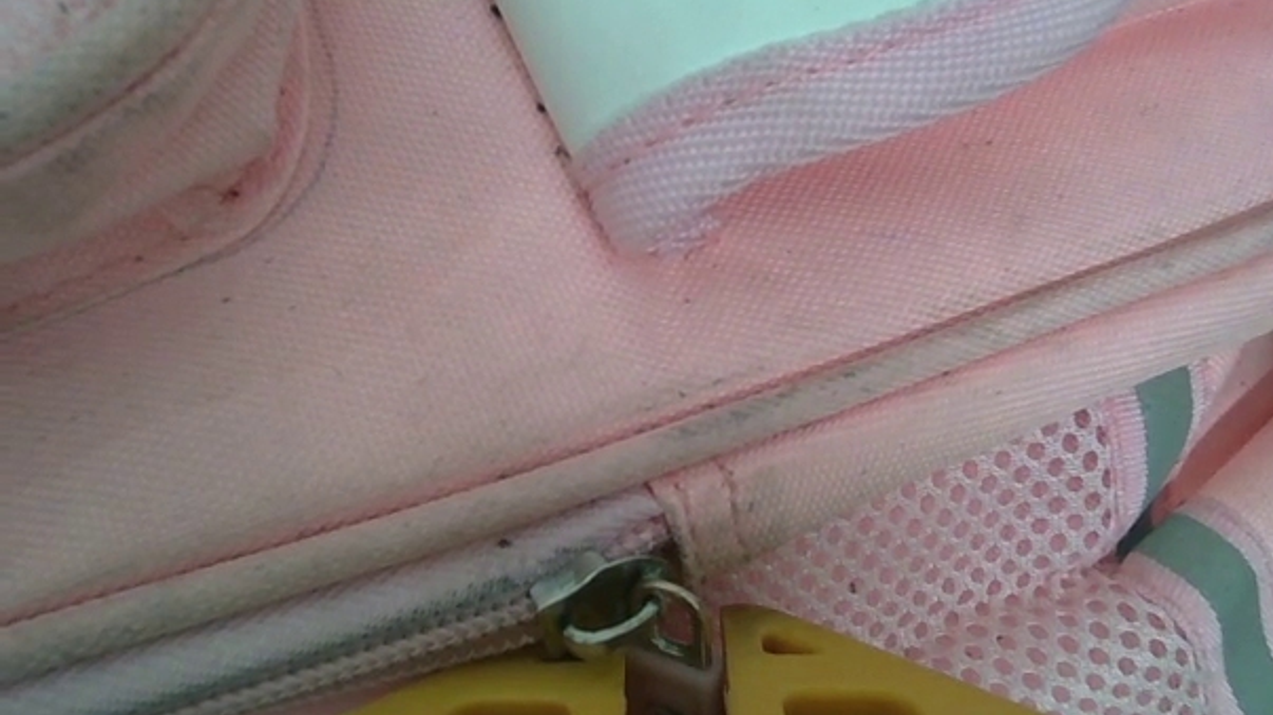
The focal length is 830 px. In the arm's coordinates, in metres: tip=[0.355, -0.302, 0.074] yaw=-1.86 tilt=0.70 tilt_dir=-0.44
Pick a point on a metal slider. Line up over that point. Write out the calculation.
Metal slider: at (615, 608)
Where the gripper would land: (685, 654)
Gap right in the picture ≈ -0.009 m
Gap up in the picture ≈ 0.006 m
Picture right, in the arm's axes = (cos(yaw), sin(yaw)) = (cos(-1.86), sin(-1.86)) = (-0.285, -0.958)
Picture up, in the arm's axes = (-sin(yaw), cos(yaw)) = (0.958, -0.285)
Move = gap right × picture right + gap up × picture up = -0.009 × (-0.285, -0.958) + 0.006 × (0.958, -0.285) = (0.008, 0.007) m
Goal = tip + move = (0.355, -0.302) + (0.008, 0.007) = (0.363, -0.295) m
Distance to move = √(0.008² + 0.007²) = 0.011 m
Lined up already (within 0.02 m)? 0.011 < 0.02, so yes
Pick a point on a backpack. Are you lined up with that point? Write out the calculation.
Backpack: at (425, 327)
Where the gripper would land: (685, 654)
Gap right in the picture ≈ -0.027 m
Gap up in the picture ≈ 0.031 m
Picture right, in the arm's axes = (cos(yaw), sin(yaw)) = (cos(-1.86), sin(-1.86)) = (-0.285, -0.958)
Picture up, in the arm's axes = (-sin(yaw), cos(yaw)) = (0.958, -0.285)
Move = gap right × picture right + gap up × picture up = -0.027 × (-0.285, -0.958) + 0.031 × (0.958, -0.285) = (0.037, 0.017) m
Goal = tip + move = (0.355, -0.302) + (0.037, 0.017) = (0.392, -0.285) m
Distance to move = √(0.037² + 0.017²) = 0.041 m
Lined up (within 0.02 m)? 0.041 ≥ 0.02, so no
